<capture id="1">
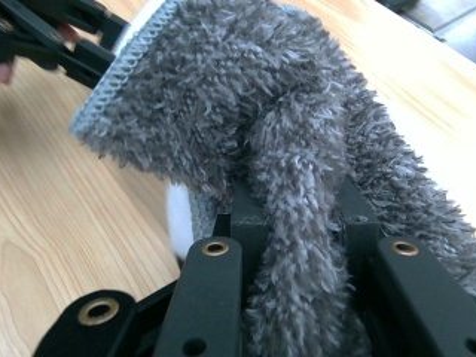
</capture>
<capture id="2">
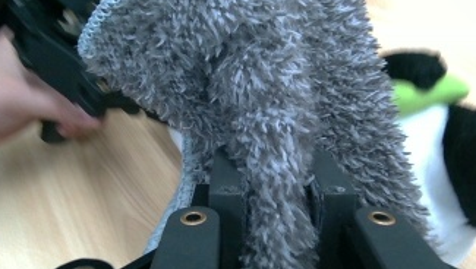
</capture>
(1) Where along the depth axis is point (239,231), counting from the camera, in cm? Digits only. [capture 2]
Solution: 7.7
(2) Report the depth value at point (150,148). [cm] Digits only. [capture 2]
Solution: 28.5
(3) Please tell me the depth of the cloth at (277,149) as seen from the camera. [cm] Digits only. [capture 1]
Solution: 8.5
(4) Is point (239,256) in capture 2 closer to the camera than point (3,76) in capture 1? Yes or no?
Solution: yes
